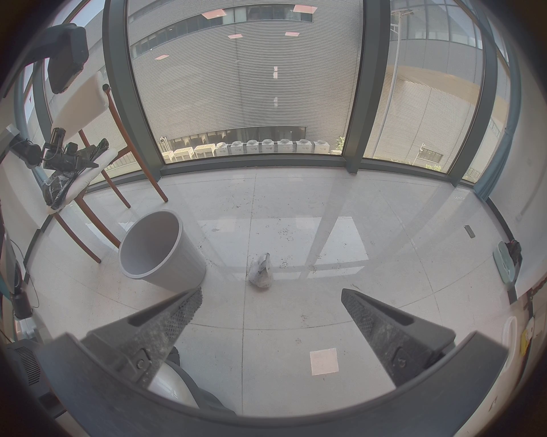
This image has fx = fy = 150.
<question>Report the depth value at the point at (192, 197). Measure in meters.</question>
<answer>0.810 m</answer>
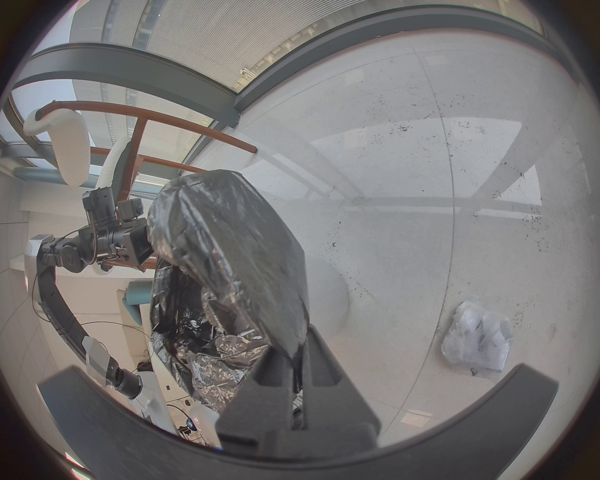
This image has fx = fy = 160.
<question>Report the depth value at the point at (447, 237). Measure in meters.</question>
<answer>0.199 m</answer>
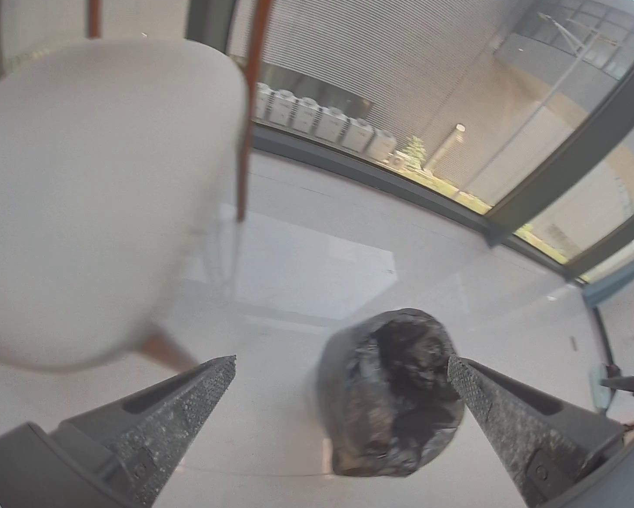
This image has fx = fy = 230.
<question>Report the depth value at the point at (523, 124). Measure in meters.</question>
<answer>0.626 m</answer>
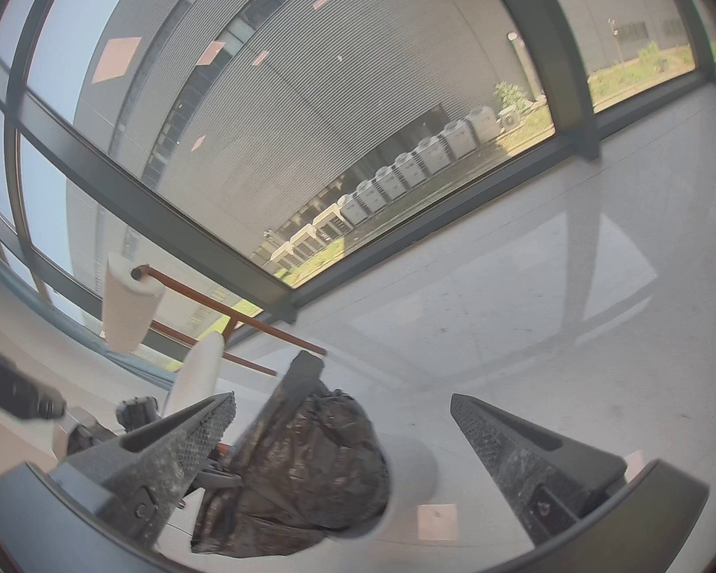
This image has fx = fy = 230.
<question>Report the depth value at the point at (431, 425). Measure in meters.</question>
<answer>0.467 m</answer>
